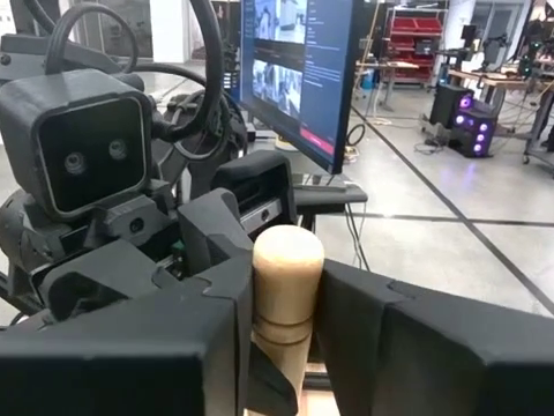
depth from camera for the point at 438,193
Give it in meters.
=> 3.684
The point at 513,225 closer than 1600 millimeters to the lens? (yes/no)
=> No.
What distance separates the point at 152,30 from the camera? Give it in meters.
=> 5.351
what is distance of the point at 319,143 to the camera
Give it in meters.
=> 0.776
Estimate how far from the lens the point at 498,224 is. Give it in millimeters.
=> 3179
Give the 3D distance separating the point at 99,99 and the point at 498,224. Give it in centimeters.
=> 357.5
